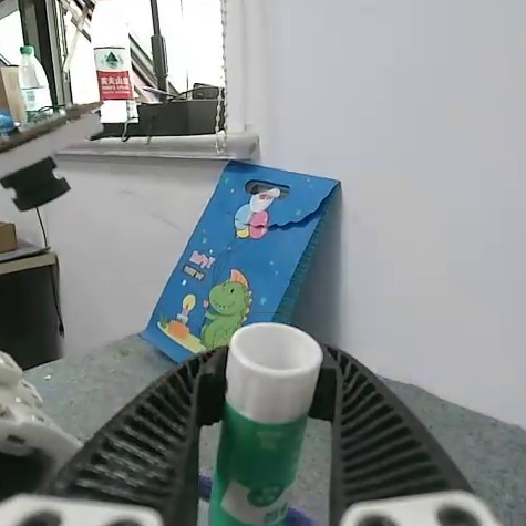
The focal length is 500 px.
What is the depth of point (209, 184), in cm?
74.3
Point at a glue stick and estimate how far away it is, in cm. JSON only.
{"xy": [265, 421], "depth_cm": 11.2}
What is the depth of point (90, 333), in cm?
115.5
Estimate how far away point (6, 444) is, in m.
0.104
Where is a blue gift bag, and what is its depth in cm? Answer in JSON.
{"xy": [246, 272], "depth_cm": 58.5}
